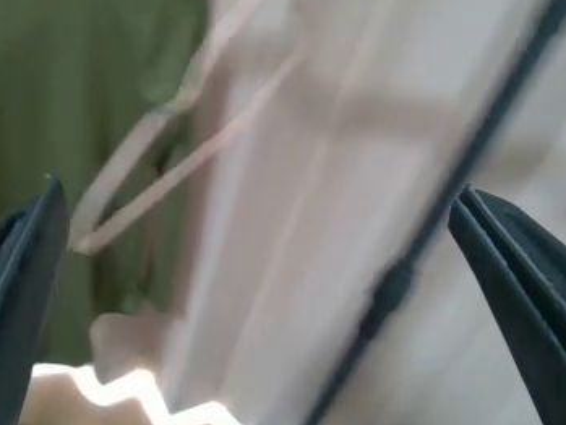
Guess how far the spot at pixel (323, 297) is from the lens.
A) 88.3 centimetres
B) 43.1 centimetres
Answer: A)
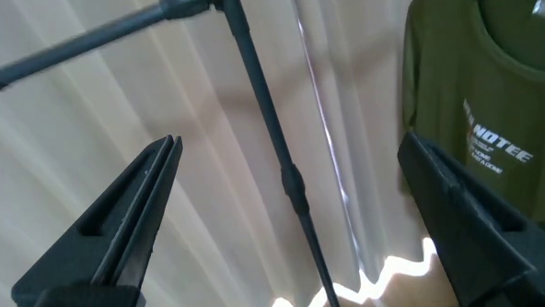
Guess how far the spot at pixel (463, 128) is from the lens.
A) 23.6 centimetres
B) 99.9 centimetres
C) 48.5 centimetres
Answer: C)
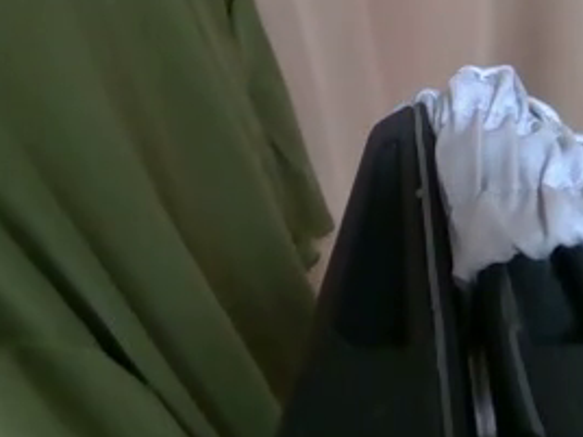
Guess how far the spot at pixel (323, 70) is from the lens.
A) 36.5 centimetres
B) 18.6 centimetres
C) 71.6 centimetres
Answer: C)
